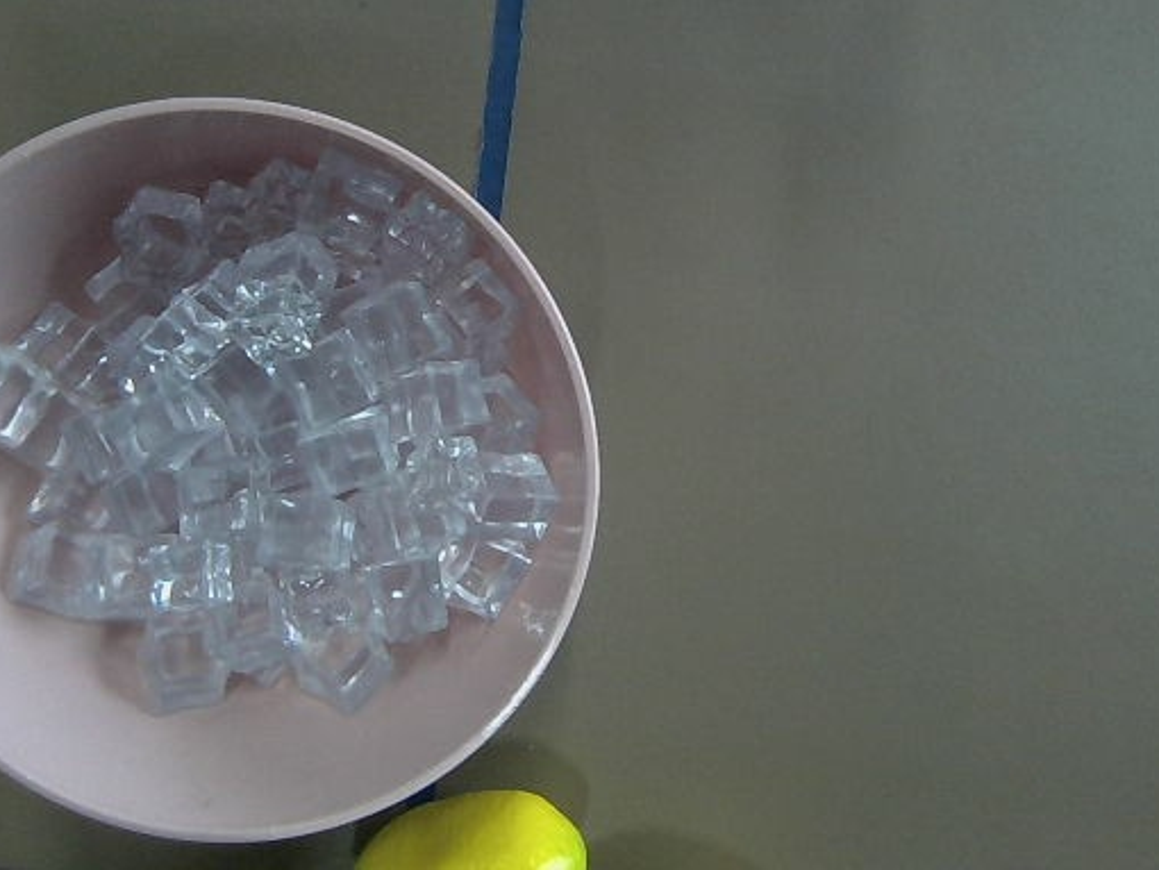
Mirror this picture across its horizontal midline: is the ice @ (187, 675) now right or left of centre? left
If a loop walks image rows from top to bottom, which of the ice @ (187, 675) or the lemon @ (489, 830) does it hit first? the ice
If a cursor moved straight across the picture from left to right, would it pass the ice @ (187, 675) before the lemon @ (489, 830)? yes
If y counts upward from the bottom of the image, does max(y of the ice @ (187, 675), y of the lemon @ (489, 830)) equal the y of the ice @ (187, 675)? yes
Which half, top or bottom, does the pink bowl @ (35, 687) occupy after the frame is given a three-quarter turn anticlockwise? top
